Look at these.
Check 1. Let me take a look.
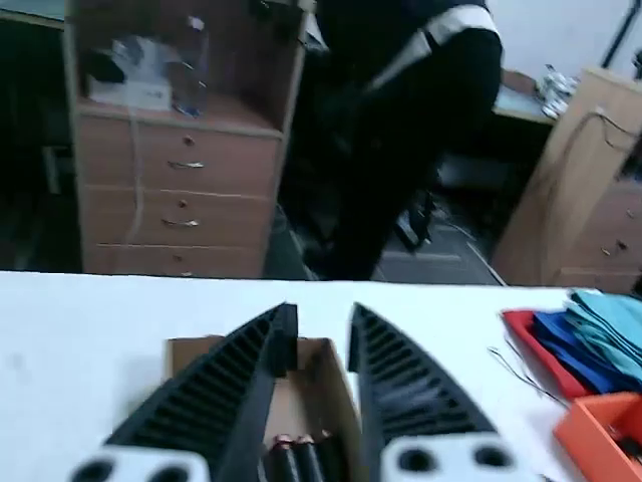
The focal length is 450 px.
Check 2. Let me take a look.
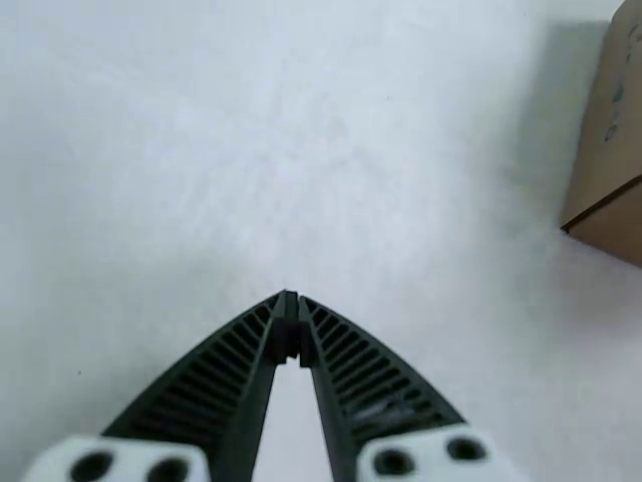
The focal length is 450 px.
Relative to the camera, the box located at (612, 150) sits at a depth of 18.4 centimeters.
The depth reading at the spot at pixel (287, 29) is 23.3 centimeters.
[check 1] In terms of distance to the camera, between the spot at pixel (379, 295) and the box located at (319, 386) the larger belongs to the spot at pixel (379, 295).
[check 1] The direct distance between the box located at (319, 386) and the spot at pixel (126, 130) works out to 115.3 centimeters.
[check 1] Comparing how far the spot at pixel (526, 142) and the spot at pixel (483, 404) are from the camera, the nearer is the spot at pixel (483, 404).
